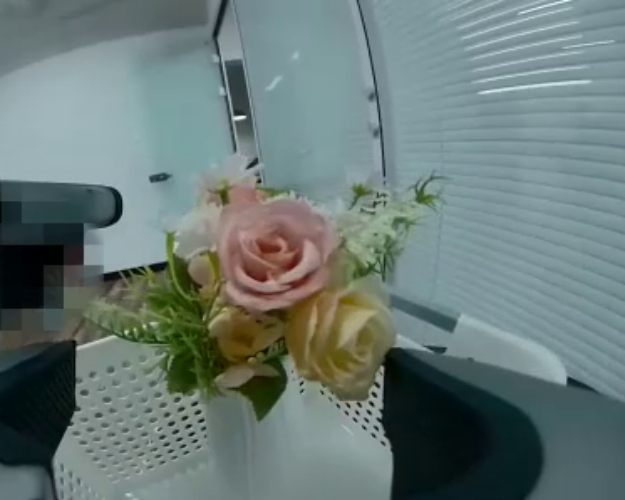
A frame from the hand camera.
Query: Range to the spot at pixel x=94, y=113?
Result: approximately 5.5 feet
Query: Is the spot at pixel x=443, y=56 or the spot at pixel x=242, y=74 the nearer one?
Result: the spot at pixel x=443, y=56
Query: Find the distance between the spot at pixel x=44, y=111 and the camera.
Result: approximately 4.6 feet
